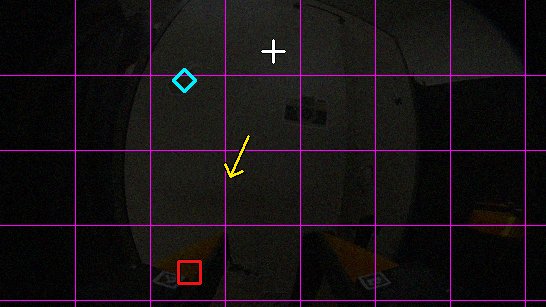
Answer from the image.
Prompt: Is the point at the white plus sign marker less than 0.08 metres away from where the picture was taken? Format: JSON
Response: {"value": false}

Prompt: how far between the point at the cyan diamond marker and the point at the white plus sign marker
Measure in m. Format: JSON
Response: {"value_m": 0.109}

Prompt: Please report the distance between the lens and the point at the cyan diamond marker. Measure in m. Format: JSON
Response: {"value_m": 0.166}

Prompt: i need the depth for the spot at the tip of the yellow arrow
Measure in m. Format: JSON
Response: {"value_m": 0.170}

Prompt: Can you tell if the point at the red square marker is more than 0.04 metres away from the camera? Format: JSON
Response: {"value": true}

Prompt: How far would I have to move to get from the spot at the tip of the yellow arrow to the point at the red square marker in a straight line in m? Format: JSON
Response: {"value_m": 0.109}

